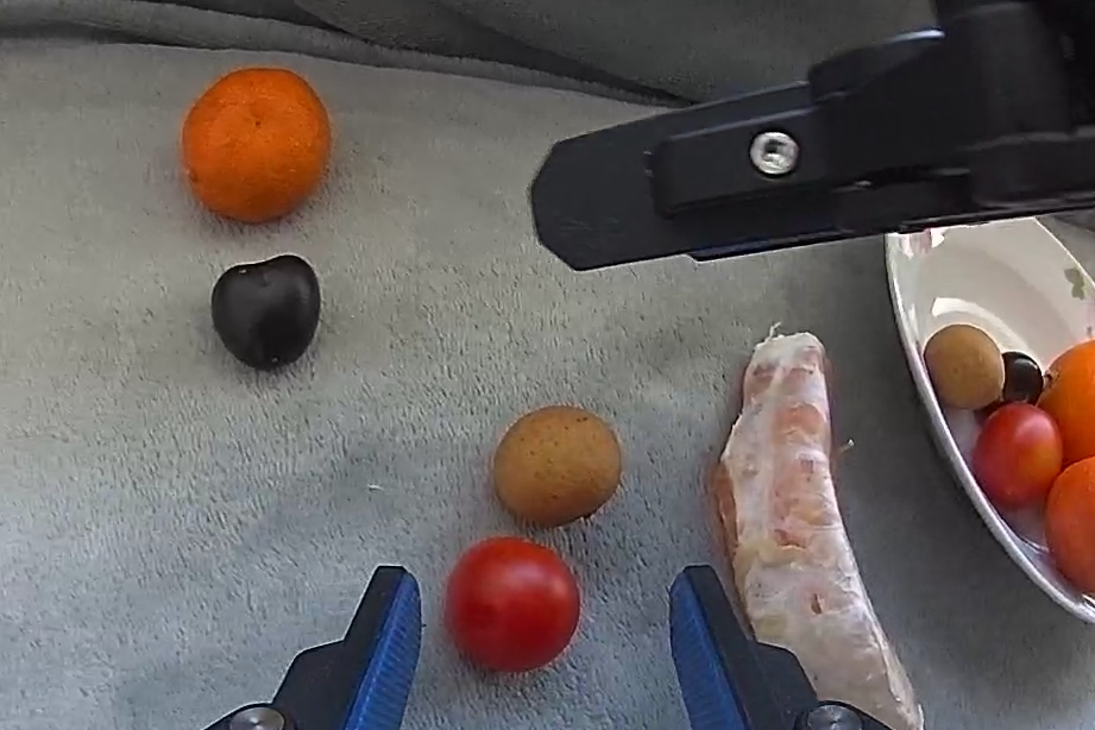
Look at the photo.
Which arrow key, left or right, moves a cursor on this image from the brown longan toward the peeled pomelo segment?
Answer:
right
If someone looked at this image through the back of the sheet, on which side of the peeled pomelo segment would they see the brown longan, left or right?
Answer:
right
Laying a cloth over one half of the frame, left or right, which half leaves the part of the floral white plate at pixel (989, 284) covered?
Answer:
right
